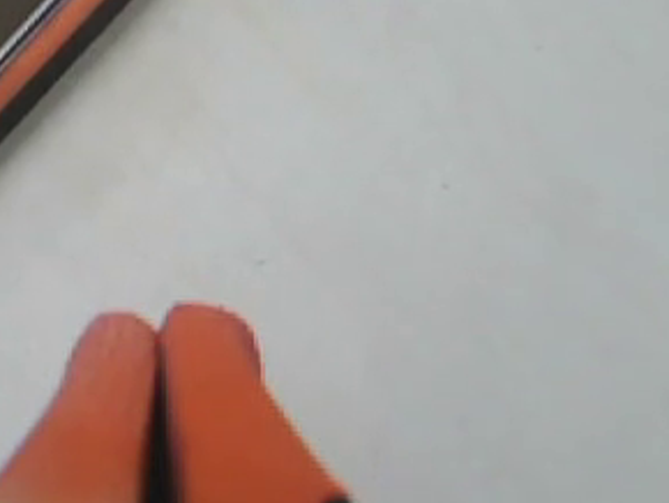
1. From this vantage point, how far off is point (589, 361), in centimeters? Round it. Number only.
33
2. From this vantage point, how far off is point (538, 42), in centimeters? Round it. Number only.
31
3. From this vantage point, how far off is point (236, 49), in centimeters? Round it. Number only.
29
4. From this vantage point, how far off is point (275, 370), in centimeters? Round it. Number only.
30
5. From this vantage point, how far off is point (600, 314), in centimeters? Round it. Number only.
33
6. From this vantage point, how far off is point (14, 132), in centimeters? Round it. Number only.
27
